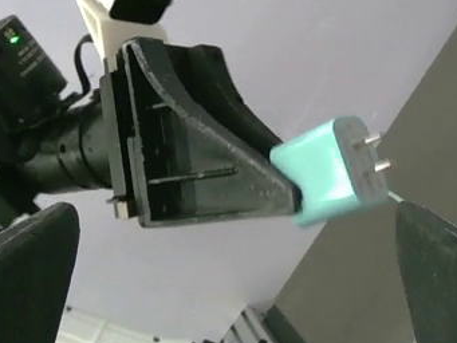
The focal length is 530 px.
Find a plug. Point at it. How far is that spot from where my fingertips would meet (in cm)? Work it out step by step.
Where the fingertips would meet: pixel (236, 212), depth ≈ 14.9 cm
Plug: pixel (330, 174), depth ≈ 23.1 cm
Forward = object depth - fingertip depth = 23.1 - 14.9 = 8.2 cm
Right of the fingertips ≈ 3.9 cm
Down from the fingertips ≈ -0.5 cm
Distance = √(forward² + right² + down²) = √(8.2² + 3.9² + (-0.5)²) = 9.1 cm
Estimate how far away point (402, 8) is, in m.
0.926
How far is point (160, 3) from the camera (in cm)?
31.0
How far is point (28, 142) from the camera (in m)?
0.333
